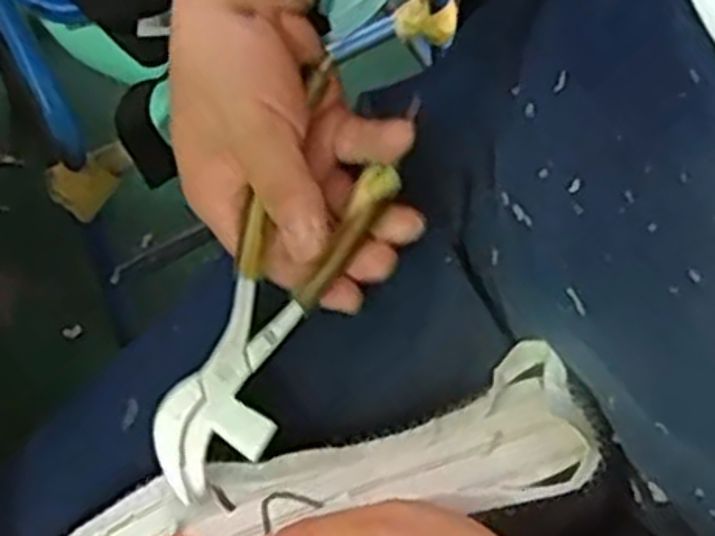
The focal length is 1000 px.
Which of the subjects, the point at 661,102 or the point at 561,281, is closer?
the point at 661,102

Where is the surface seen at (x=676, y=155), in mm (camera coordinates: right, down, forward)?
(96, -34, 301)

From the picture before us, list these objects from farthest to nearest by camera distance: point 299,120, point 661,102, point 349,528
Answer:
point 299,120
point 349,528
point 661,102

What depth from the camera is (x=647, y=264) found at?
32.0cm

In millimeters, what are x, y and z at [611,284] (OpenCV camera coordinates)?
(86, 6, 339)

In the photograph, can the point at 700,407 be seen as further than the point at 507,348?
No

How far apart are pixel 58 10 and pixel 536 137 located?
1.171 ft

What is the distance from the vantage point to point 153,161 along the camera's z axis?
57.0 centimetres

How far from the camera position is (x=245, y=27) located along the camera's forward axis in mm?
408

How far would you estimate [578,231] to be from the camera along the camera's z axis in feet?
1.136

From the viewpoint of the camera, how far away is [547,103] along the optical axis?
1.178 ft

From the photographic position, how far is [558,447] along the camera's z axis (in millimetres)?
409

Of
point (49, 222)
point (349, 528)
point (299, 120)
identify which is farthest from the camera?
point (49, 222)

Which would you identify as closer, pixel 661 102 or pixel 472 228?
pixel 661 102

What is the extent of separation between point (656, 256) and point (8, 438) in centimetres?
82.6

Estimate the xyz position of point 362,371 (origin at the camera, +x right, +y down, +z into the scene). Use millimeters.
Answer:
(2, 45, 435)

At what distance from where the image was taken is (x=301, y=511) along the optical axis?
15.85 inches

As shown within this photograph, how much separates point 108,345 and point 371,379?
0.633 m

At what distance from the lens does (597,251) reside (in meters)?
0.339

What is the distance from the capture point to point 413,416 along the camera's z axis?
436mm

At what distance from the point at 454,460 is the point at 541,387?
0.051m

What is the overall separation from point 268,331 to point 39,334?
66.3 centimetres

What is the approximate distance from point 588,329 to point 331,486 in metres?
0.126
